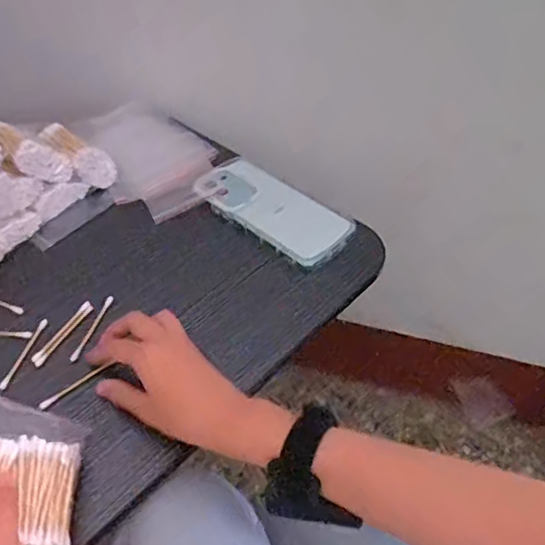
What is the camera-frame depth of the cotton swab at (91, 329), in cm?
49.7
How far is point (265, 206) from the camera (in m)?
0.577
